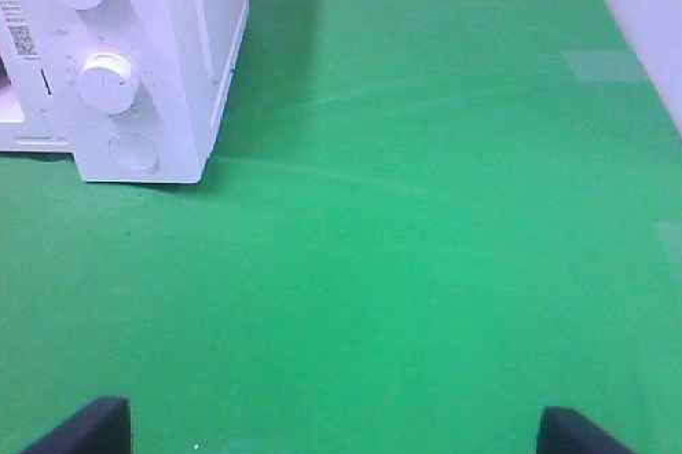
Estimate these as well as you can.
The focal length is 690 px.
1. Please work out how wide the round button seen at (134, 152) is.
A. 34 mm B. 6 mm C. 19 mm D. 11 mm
A. 34 mm
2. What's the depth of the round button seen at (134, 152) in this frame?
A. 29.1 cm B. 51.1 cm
B. 51.1 cm
